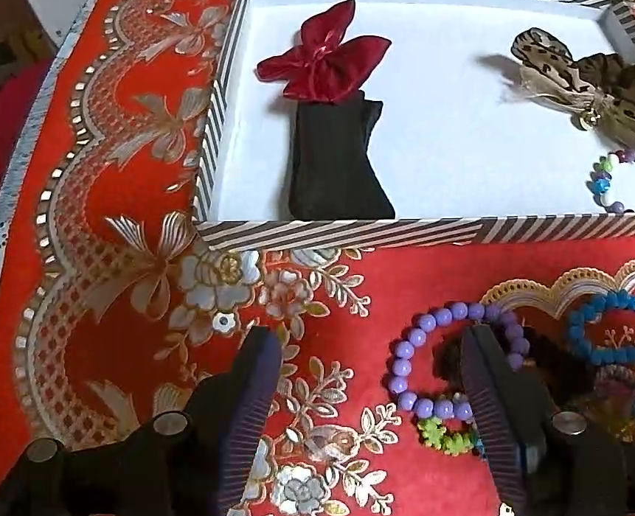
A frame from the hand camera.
Give an estimate of the distance between the spot at pixel (581,177) and the worktop near (91,197).
A. 21 centimetres
B. 13 centimetres
C. 32 centimetres
D. 51 centimetres
-> C. 32 centimetres
Of the worktop near (91,197) and the spot at pixel (332,169), is the latter farther from the camera?
A. No
B. Yes
-> A. No
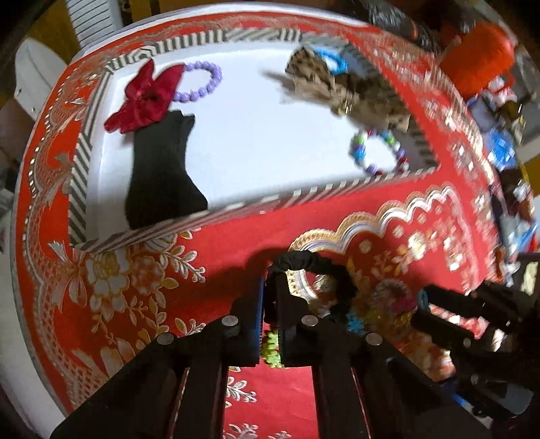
Give an estimate of the distance between the spot at pixel (380,105) and the black scrunchie near (314,267).
A. 25 centimetres
B. 17 centimetres
C. 35 centimetres
-> B. 17 centimetres
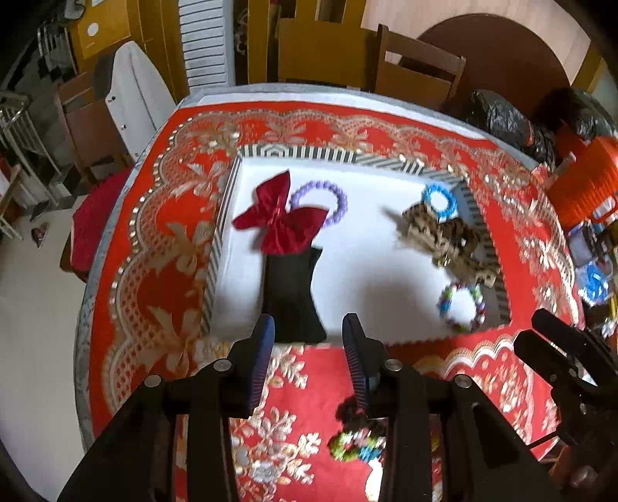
Give an estimate of the distance between the red bow near (278,224) and the leopard-print bow near (444,239).
A. 36 centimetres
B. 132 centimetres
C. 19 centimetres
D. 69 centimetres
-> C. 19 centimetres
